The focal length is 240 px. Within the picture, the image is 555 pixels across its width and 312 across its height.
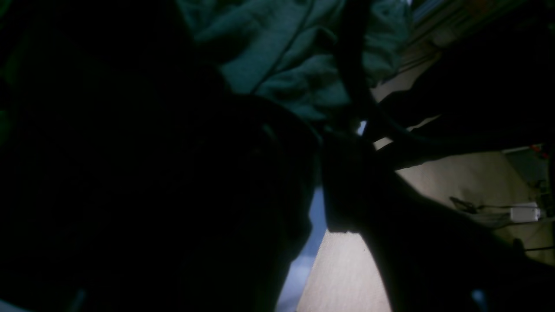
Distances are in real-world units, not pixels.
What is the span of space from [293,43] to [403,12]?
21.7 cm

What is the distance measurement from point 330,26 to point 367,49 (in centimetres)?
5.2

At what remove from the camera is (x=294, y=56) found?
7.44 inches

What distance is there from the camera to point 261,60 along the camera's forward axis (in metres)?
0.171

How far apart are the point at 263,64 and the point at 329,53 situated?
0.073m

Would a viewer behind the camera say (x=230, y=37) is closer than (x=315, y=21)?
Yes

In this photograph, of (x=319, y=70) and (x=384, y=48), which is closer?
(x=319, y=70)

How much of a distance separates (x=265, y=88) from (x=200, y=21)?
5.8 centimetres

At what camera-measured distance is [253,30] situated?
0.170 m

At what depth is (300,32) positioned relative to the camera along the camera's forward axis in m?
0.197

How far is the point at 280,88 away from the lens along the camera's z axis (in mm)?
171

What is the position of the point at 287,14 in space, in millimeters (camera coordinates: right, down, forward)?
(4, -117, 190)

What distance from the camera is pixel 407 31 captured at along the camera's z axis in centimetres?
30.1

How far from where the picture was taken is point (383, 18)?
26.9 centimetres

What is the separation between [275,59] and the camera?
17.8 centimetres

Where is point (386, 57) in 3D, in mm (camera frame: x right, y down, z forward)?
(113, -110, 255)

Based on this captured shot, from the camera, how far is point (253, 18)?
17.1cm

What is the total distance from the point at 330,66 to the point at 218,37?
97 millimetres

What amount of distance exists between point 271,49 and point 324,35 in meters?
0.061

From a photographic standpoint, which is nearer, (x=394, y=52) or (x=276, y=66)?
(x=276, y=66)

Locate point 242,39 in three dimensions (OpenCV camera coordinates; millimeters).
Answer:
(-28, -83, 163)
